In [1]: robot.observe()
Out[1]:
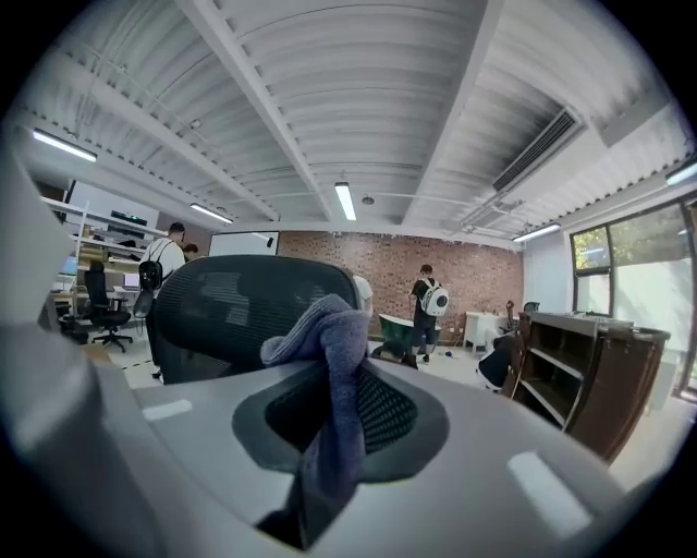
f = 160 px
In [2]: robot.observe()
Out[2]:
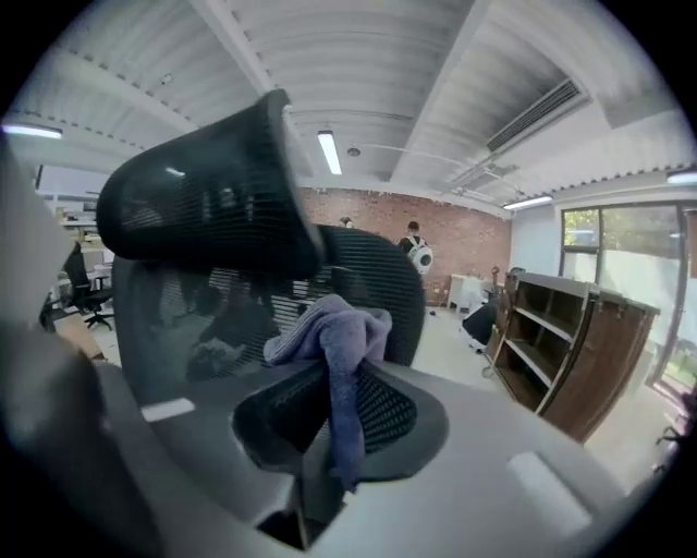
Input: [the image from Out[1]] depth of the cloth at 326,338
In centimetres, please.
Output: 9.1 centimeters.
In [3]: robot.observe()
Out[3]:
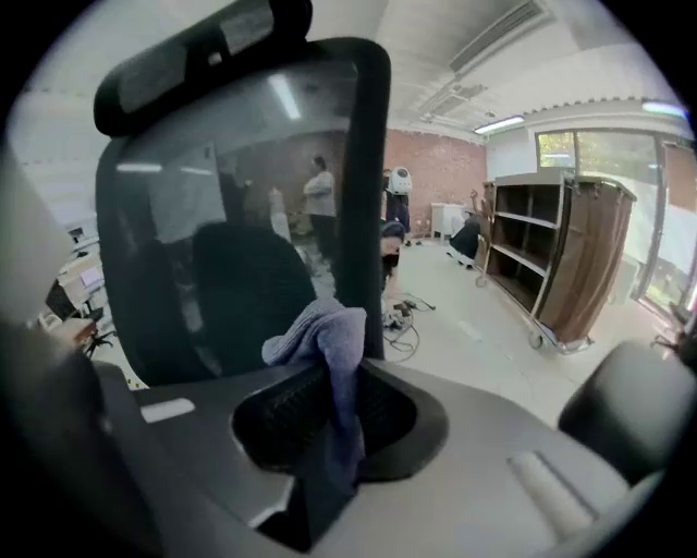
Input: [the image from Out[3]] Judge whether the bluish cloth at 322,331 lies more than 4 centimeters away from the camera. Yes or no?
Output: Yes.
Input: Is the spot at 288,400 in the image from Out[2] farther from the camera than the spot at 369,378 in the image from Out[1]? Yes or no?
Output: No.
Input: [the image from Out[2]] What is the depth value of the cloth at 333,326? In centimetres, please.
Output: 9.1 centimeters.
